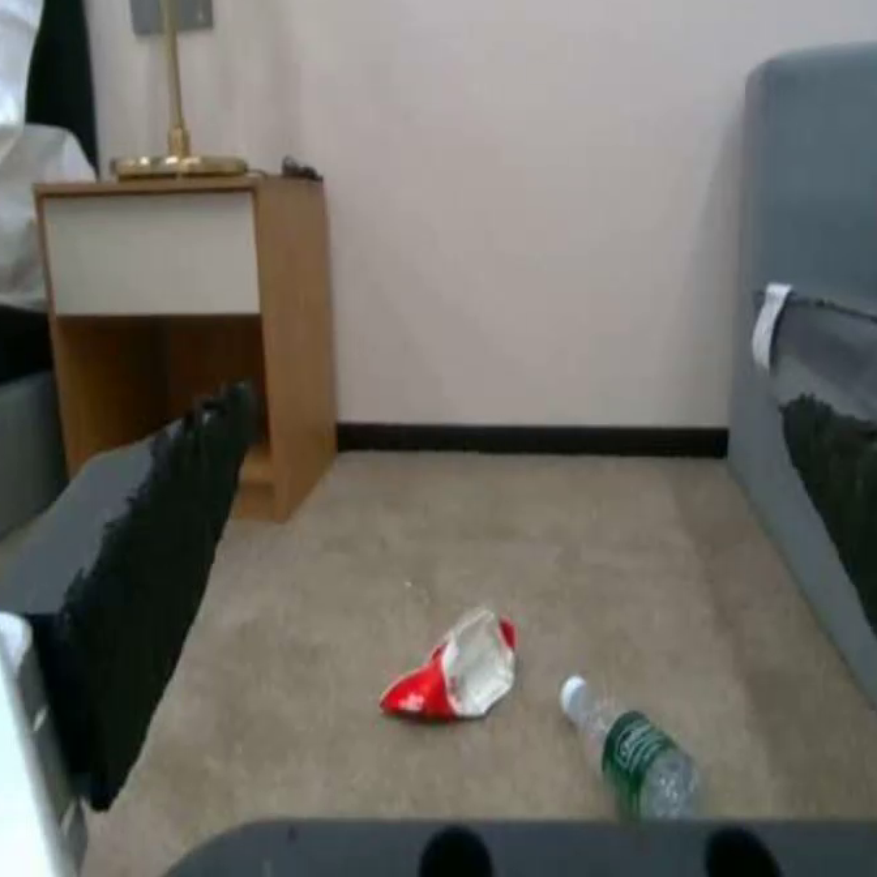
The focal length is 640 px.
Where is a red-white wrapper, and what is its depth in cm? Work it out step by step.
Location: (449, 683)
Opposite edges: (419, 718), (513, 628)
Apparent size = √((513 − 419)² + (718 − 628)²) = 130 px
Real size ≈ 14.3 cm
Depth = focal length × real size ÷ apparent size = 640 × 14.3 ÷ 130 = 70.4 cm
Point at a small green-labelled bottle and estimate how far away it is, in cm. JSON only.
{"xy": [636, 753], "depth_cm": 56.4}
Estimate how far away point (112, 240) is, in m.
1.046
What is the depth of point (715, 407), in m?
1.325
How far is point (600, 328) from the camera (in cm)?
132.5
